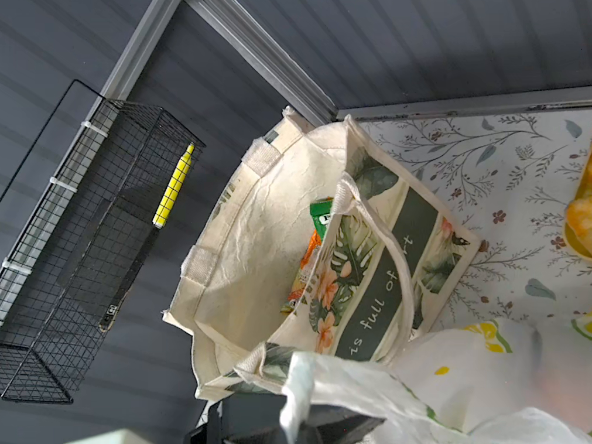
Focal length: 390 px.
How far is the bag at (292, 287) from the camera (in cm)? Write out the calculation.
Actual span ≈ 28.2 cm
Opposite edges: (196, 393), (403, 167)
Apparent span = √((403 - 196)² + (393 - 167)²) = 306 px
Distance = focal length × actual span / apparent span = 390 × 28.2 / 306 = 35.9 cm
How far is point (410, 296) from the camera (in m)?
0.389
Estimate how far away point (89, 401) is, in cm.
65.9
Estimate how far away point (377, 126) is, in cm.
71.7
